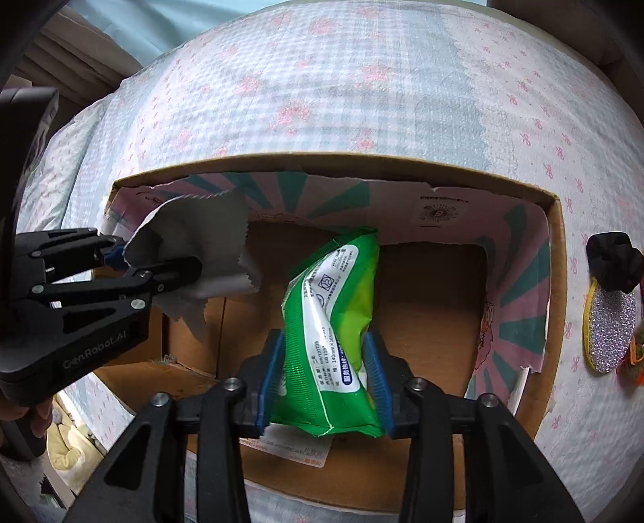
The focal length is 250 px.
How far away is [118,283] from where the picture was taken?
9.0 centimetres

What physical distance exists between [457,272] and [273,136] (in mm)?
216

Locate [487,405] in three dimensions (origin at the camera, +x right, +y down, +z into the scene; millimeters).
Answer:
(56, 44, 62)

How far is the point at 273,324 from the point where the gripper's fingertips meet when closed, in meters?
0.081

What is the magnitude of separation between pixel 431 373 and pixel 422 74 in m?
0.302

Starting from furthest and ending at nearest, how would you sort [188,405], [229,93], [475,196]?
1. [229,93]
2. [475,196]
3. [188,405]

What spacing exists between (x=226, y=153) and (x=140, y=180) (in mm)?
122

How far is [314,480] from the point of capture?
96mm

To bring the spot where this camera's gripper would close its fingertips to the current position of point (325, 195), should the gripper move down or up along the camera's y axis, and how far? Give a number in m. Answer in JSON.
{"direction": "up", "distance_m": 0.080}

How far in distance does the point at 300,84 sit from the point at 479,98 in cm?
20.4

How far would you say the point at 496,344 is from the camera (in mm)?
123

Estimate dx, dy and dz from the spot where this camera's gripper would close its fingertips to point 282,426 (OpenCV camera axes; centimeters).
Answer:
(-2.7, 6.1, 0.8)

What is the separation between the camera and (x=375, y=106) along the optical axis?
0.200 m

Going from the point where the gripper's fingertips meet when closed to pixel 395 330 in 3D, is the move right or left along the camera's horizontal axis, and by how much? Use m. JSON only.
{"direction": "right", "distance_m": 0.053}

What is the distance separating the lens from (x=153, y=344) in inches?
8.04

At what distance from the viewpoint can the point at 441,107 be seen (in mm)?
182

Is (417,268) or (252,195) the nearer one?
(252,195)

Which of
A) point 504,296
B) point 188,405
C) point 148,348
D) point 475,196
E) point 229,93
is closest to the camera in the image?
point 188,405

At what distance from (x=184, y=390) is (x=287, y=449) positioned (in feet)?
0.331

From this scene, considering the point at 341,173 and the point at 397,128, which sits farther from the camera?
the point at 397,128

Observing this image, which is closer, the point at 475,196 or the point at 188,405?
the point at 188,405

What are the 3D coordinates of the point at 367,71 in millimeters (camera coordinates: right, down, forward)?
(51, -232, 205)

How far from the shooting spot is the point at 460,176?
88mm

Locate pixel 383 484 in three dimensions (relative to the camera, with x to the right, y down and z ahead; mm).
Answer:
(32, 110, 92)

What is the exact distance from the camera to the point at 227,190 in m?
0.146

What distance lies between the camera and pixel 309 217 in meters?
0.167

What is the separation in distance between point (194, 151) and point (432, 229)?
285 millimetres
